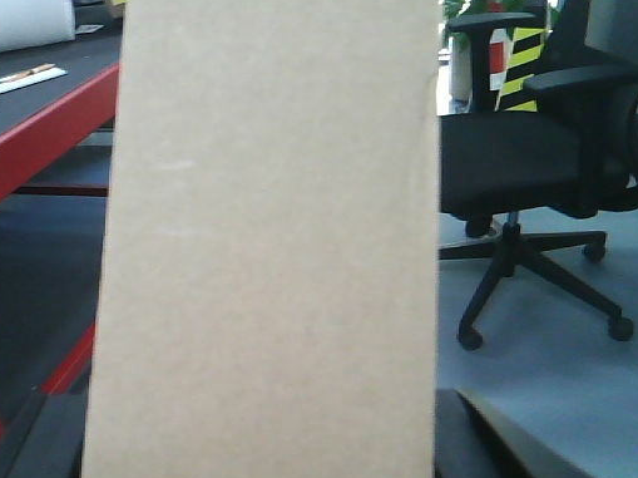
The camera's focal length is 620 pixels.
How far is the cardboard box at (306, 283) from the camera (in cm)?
8.5
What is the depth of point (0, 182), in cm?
118.5
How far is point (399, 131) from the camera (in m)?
0.087
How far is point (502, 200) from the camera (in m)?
1.431
